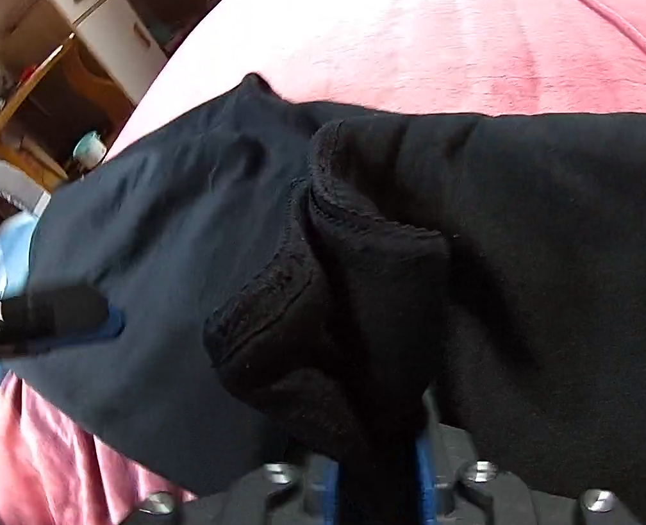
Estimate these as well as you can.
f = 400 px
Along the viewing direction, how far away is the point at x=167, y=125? 286 mm
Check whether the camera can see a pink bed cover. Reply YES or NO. YES
